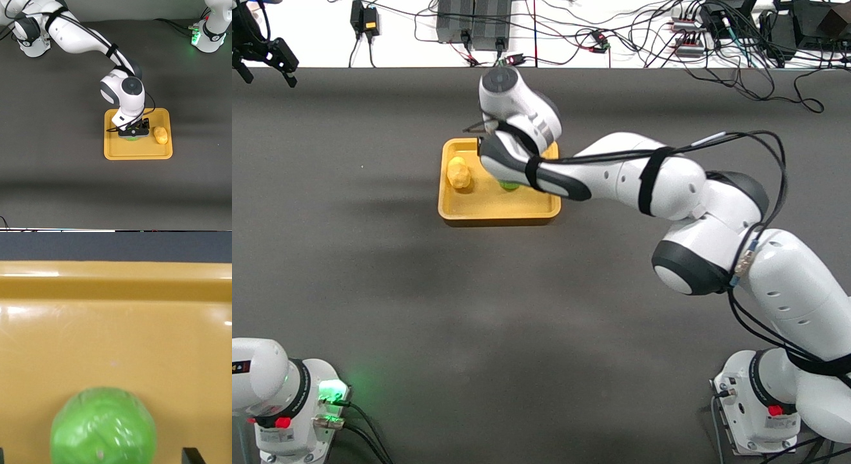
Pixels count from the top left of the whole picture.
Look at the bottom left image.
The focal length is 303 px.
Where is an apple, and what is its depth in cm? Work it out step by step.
Pixel: (103, 441)
Endpoints: (50, 442), (156, 442)
Apparent size = 156 - 50 = 106 px
Physical size ≈ 7.1 cm
Distance from the camera = focal length * physical size / apparent size = 303 * 7.1 / 106 = 20.3 cm
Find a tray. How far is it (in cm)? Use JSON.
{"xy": [89, 320], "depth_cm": 25.3}
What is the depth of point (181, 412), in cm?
25.2
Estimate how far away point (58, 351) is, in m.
0.25
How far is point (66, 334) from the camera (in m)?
0.25
